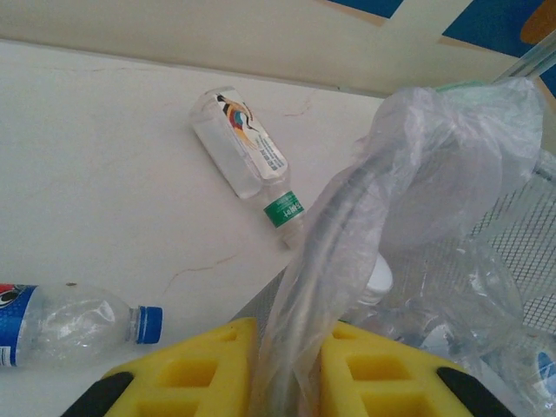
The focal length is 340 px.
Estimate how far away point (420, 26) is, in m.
0.562
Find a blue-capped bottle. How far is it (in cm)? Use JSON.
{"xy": [55, 325], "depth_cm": 24.7}
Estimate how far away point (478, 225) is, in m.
0.200
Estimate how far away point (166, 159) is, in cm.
40.2
